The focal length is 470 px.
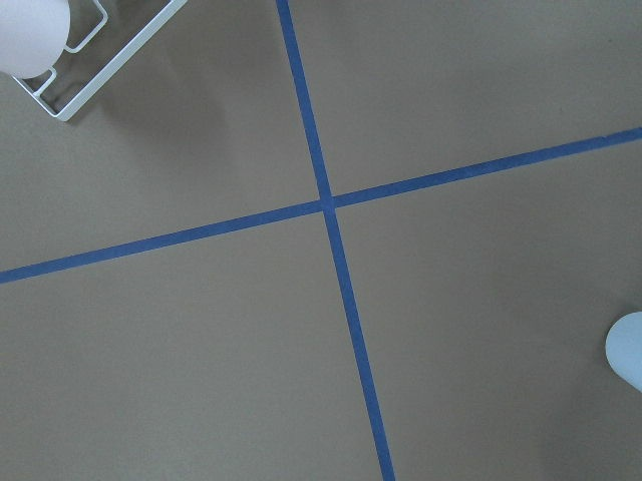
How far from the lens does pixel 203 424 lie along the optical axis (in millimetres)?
393

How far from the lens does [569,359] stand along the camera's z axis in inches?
15.01

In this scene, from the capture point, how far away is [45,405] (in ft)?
1.309

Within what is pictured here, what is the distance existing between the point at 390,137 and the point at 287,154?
0.088 metres

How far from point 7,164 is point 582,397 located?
0.524 m

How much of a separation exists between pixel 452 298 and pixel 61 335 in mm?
333

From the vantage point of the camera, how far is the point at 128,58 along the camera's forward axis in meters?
0.401

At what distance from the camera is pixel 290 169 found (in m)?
0.394

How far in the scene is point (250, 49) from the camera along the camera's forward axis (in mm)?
397

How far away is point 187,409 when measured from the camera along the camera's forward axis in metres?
0.394

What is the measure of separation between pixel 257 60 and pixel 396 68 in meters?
0.118

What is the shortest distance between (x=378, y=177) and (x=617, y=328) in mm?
225

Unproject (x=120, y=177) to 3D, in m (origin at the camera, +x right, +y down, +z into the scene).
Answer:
(-0.172, -0.056, 0.399)

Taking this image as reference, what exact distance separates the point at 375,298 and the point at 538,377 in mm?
147

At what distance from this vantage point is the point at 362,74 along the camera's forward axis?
0.393 metres

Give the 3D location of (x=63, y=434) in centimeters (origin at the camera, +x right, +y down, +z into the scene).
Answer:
(-22.1, 16.4, 39.8)

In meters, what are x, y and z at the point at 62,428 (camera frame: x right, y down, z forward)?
(-0.222, 0.159, 0.398)

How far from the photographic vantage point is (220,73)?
39.8cm
